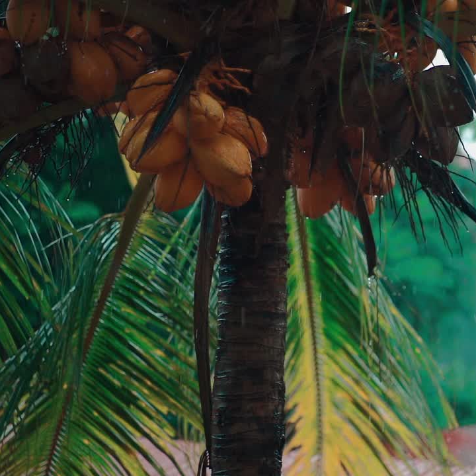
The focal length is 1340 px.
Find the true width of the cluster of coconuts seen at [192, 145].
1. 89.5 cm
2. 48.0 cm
2. 48.0 cm
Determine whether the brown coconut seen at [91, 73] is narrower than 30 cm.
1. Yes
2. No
1. Yes
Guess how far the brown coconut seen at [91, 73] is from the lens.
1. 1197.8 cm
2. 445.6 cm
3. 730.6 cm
2. 445.6 cm
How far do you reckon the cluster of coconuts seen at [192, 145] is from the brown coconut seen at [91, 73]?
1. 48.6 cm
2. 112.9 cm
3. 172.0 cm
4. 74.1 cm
1. 48.6 cm
